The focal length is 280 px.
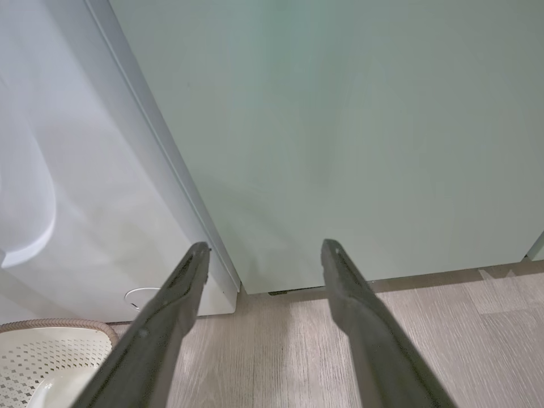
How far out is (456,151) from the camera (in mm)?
266

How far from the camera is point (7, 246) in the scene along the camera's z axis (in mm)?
364

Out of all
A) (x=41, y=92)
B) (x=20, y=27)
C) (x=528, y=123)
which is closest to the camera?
(x=20, y=27)

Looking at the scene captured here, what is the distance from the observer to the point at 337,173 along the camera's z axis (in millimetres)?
277

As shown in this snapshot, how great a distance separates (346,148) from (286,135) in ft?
0.190

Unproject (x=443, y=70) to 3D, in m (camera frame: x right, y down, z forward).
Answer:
(0.132, -0.103, 0.213)

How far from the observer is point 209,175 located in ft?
0.897

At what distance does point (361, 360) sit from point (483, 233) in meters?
0.379

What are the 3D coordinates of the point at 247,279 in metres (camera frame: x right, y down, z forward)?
(-0.036, 0.112, 0.409)

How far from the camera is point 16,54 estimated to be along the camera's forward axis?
180 millimetres

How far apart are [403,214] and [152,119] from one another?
286mm

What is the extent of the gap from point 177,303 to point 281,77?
0.611 ft

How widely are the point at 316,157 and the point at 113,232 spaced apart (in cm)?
24.8

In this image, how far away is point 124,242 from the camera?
1.099 feet

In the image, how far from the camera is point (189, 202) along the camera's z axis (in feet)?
1.029

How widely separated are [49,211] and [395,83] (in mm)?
380

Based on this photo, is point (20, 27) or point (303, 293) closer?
point (20, 27)

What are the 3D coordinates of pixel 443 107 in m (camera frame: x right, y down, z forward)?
(0.144, -0.081, 0.234)

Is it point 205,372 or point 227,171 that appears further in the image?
point 205,372

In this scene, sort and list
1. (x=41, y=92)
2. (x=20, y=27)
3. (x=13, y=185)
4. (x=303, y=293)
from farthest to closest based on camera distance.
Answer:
(x=303, y=293), (x=13, y=185), (x=41, y=92), (x=20, y=27)

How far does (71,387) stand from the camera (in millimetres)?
457

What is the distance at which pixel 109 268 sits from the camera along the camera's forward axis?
375 millimetres
